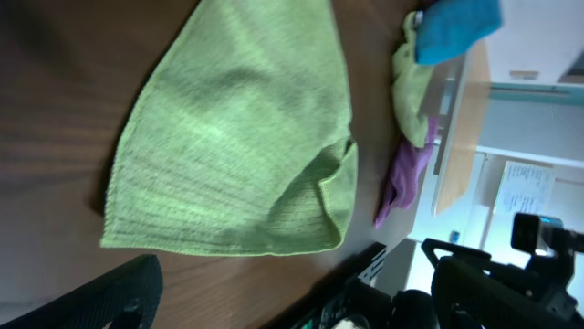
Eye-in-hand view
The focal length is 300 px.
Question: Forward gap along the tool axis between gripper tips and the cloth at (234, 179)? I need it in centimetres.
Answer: About 15.0 centimetres.

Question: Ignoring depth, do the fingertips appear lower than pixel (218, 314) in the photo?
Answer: No.

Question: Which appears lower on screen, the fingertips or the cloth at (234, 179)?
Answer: The fingertips.

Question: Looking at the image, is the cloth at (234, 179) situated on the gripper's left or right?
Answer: Left.

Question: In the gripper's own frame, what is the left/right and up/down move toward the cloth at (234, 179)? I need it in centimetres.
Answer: Left 5.1 centimetres, down 5.0 centimetres.

